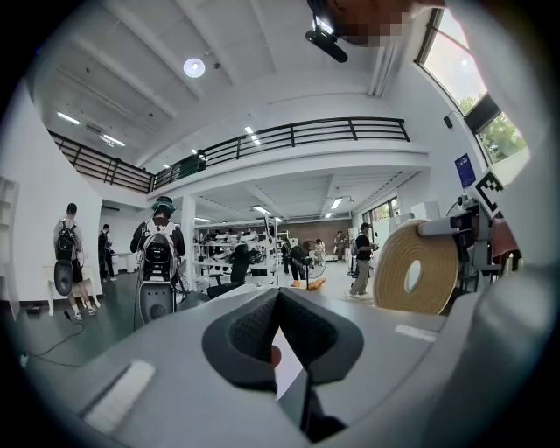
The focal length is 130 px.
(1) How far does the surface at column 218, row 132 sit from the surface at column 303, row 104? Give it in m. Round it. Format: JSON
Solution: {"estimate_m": 3.7}
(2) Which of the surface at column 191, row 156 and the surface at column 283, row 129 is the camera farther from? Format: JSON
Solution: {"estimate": "surface at column 191, row 156"}
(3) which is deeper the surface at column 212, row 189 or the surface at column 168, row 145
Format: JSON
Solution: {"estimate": "surface at column 168, row 145"}
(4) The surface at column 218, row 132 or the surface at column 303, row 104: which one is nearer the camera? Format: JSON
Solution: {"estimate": "surface at column 303, row 104"}
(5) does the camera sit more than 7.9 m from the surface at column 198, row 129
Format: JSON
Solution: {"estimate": false}
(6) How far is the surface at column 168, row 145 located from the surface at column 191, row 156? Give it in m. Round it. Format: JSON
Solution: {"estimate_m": 2.0}
